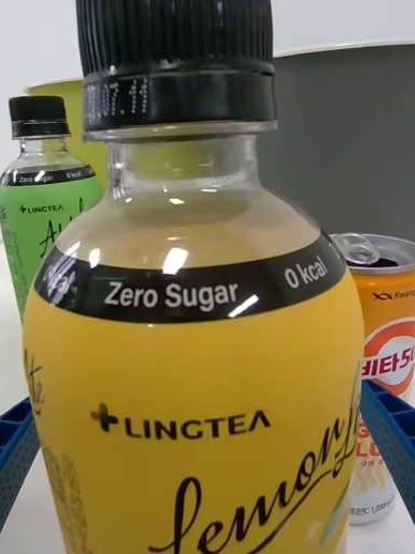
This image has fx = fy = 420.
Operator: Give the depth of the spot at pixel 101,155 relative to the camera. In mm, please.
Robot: approximately 358 millimetres
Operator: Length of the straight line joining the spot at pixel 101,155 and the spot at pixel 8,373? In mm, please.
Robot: approximately 200 millimetres
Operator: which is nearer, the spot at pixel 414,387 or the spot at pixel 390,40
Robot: the spot at pixel 414,387
